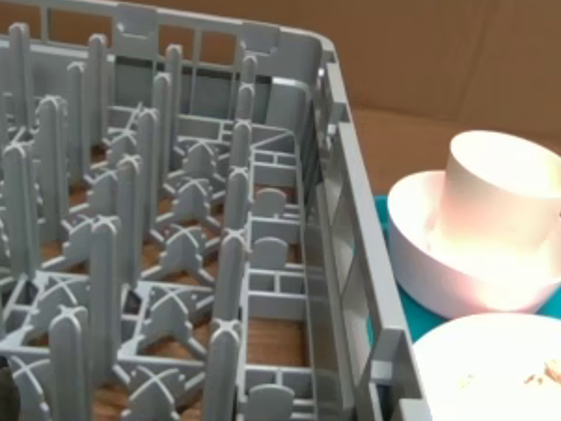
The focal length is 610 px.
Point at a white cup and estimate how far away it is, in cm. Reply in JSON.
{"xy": [507, 190], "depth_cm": 32.6}
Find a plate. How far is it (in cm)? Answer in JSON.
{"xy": [513, 418], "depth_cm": 29.6}
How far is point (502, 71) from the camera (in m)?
0.602
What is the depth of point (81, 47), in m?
0.477
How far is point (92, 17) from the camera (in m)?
0.486
